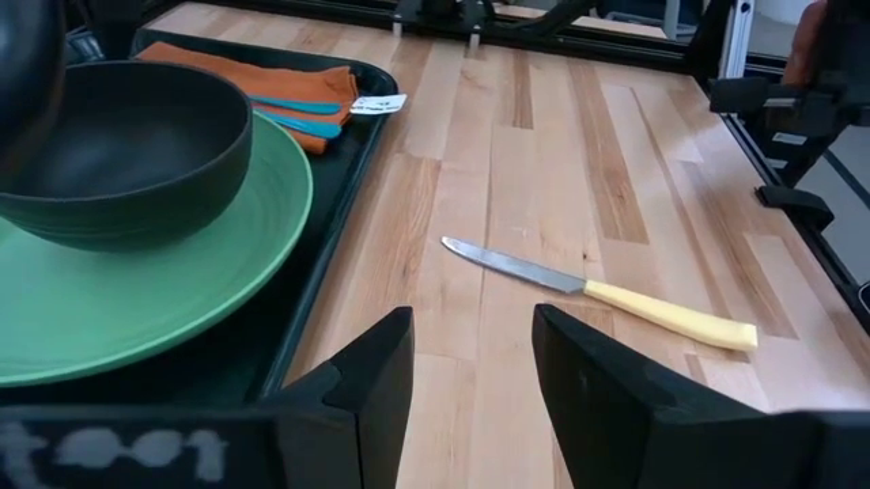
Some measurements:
**Question:** How distant is the knife at (x=598, y=287) from the gripper fingertips? Tell me briefly.
**Answer:** That's about 0.221 m.

